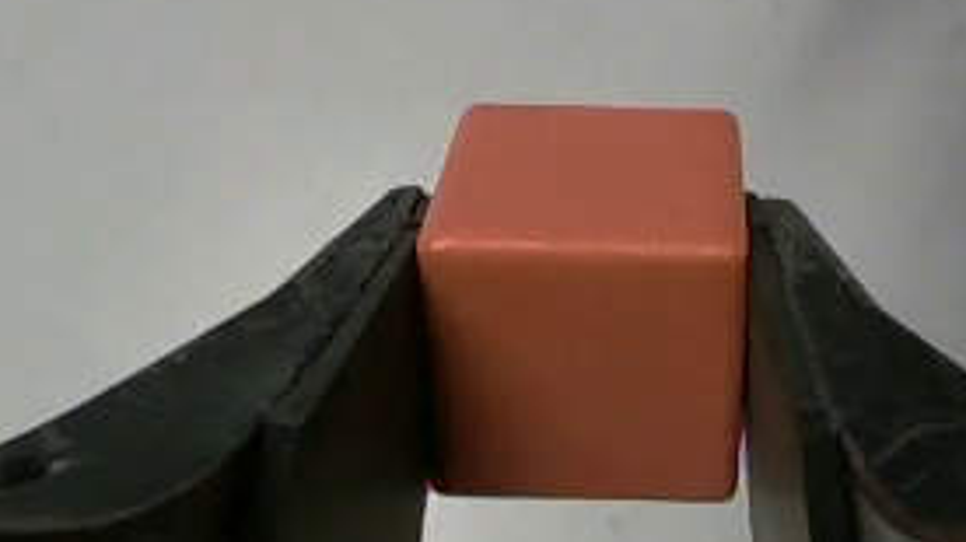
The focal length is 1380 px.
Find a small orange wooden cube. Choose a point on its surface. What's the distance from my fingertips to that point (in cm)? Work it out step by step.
Where the fingertips would meet: pixel (592, 227), depth ≈ 14.9 cm
Small orange wooden cube: pixel (582, 351), depth ≈ 12.2 cm
Forward = object depth - fingertip depth = 12.2 - 14.9 = -2.7 cm
Right of the fingertips ≈ 0.0 cm
Down from the fingertips ≈ 0.8 cm
Distance = √(forward² + right² + down²) = √((-2.7)² + 0.0² + 0.8²) = 2.8 cm
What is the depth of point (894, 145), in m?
0.41
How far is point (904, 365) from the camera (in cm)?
9.5
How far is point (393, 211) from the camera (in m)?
0.14
